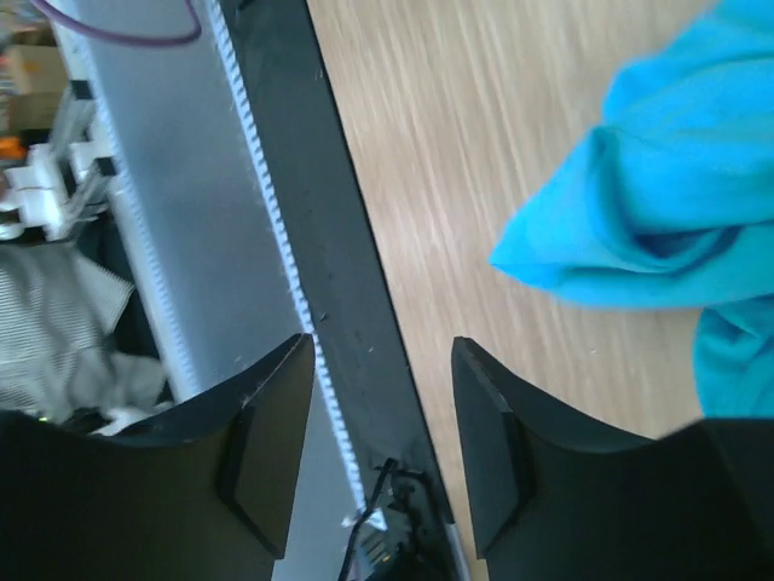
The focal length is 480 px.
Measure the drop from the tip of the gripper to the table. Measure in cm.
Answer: About 15.0 centimeters
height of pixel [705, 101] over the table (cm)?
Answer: About 4.6 centimeters
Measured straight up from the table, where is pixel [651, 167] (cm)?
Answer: About 5.6 centimeters
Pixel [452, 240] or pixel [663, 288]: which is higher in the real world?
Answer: Pixel [663, 288]
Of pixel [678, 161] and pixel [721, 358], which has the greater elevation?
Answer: Pixel [678, 161]
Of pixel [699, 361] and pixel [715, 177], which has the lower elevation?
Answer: Pixel [699, 361]
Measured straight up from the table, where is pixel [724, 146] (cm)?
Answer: About 5.4 centimeters
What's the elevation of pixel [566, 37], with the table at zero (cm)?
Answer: About 0.0 centimeters
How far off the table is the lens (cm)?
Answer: About 24.4 centimeters
